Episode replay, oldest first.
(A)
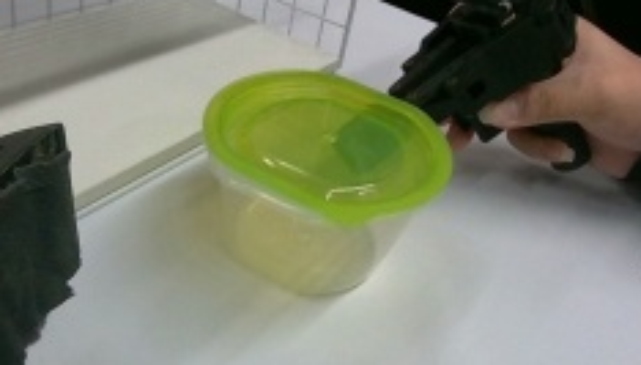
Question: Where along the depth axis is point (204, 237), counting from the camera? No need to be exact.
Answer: about 11 inches

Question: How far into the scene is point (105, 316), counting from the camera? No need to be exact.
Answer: about 9 inches

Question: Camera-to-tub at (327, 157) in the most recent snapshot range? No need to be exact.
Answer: about 11 inches

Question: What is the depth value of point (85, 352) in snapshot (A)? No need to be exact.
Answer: about 9 inches

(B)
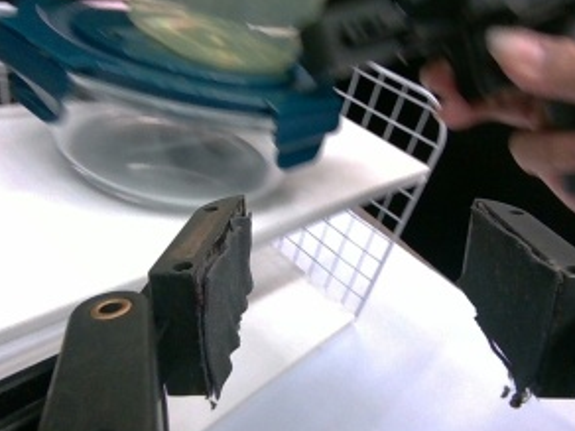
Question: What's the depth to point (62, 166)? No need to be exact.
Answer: about 9 inches

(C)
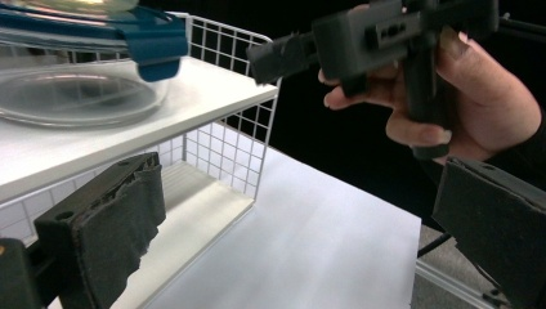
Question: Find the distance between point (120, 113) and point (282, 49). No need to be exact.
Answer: about 5 inches

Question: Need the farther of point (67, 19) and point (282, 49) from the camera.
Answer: point (282, 49)

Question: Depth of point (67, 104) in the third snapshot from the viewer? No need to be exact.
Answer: about 8 inches

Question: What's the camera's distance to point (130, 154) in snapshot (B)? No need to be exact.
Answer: about 9 inches

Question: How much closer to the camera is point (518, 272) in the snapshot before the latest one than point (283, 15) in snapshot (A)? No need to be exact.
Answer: 16 inches

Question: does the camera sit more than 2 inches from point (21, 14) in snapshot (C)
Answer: yes

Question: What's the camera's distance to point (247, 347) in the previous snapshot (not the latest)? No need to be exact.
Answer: about 15 inches

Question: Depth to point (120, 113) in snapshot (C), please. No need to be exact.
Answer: about 8 inches

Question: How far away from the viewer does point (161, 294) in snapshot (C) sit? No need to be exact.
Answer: about 12 inches

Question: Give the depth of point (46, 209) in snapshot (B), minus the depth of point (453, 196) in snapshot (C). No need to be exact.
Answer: 4 inches

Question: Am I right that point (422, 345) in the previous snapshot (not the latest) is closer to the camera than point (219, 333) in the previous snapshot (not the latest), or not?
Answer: no

